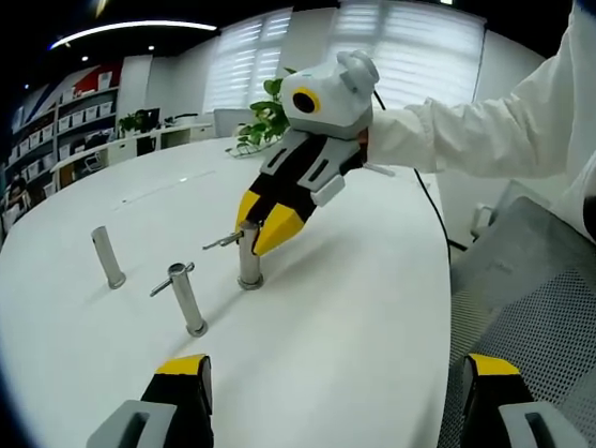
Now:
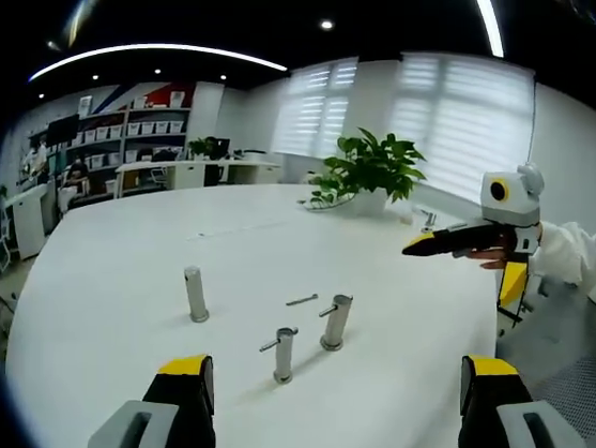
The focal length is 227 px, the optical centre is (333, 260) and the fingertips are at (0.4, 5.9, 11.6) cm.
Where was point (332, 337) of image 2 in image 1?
[246, 271]
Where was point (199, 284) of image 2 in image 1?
[108, 244]
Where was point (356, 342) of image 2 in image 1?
[280, 276]
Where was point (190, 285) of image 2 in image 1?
[100, 248]
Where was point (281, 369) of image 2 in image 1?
[190, 318]
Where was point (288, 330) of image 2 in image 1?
[180, 266]
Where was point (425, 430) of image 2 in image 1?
[382, 376]
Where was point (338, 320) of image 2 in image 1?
[248, 249]
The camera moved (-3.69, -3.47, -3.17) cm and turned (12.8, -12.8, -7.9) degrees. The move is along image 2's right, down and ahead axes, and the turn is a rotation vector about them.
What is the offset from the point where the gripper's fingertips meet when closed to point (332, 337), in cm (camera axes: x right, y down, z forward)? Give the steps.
Same point in image 1: (246, 271)
Lens distortion: too large to triangulate
Depth ≈ 23.8 cm
Right of the camera ≈ -0.1 cm
Down from the camera ≈ 8.3 cm
From the fingertips = (right, down, depth) - fingertips = (-0.1, 8.3, 23.8) - (0.4, 5.9, 11.6) = (-0.5, 2.4, 12.2) cm
Is that point where the fingertips would close? no
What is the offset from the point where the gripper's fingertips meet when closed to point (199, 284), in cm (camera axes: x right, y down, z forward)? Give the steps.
Same point in image 1: (108, 244)
Lens distortion: too large to triangulate
Depth ≈ 22.0 cm
Right of the camera ≈ -14.9 cm
Down from the camera ≈ 2.7 cm
From the fingertips = (right, down, depth) - fingertips = (-14.9, 2.7, 22.0) - (0.4, 5.9, 11.6) = (-15.3, -3.2, 10.4) cm
Is that point where the fingertips would close? no
